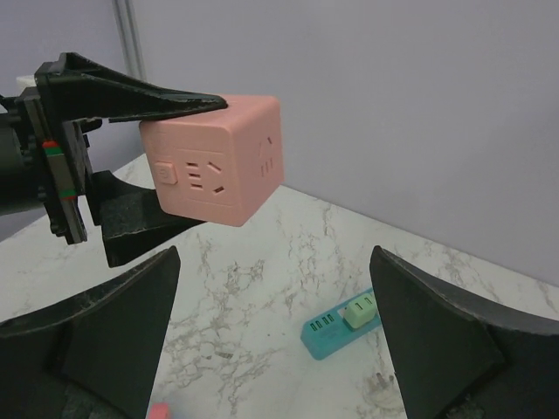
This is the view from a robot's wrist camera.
Prompt: Checking: how far is the pale green adapter at <359, 311> from the teal power strip at <336, 328> in inches? Digits only.
Response: 2.0

Prompt: What is the depth value of the spot at pixel <158, 207> in inches? Digits only.
Response: 8.6

Prompt: Estimate the camera's range to the pale green adapter at <359, 311>. Measure in inches. Digits only.
Response: 18.6

Prompt: Pick the farther one: the teal power strip at <336, 328> or the spot at pixel <171, 103>.
Response: teal power strip at <336, 328>

Prompt: Is the spot at pixel <40, 17> at a shallower depth than the spot at pixel <196, 103>?
Response: no

Prompt: For this image, determine the depth of the spot at pixel <251, 18>. Measure in inches. Digits only.
Response: 24.1

Prompt: Now find how far the spot at pixel <228, 266> is from the spot at pixel <40, 17>. Measure in inches. Digits only.
Response: 21.6

Prompt: Estimate the distance between the camera and the spot at pixel <190, 20>. Measure in inches. Digits only.
Response: 26.4

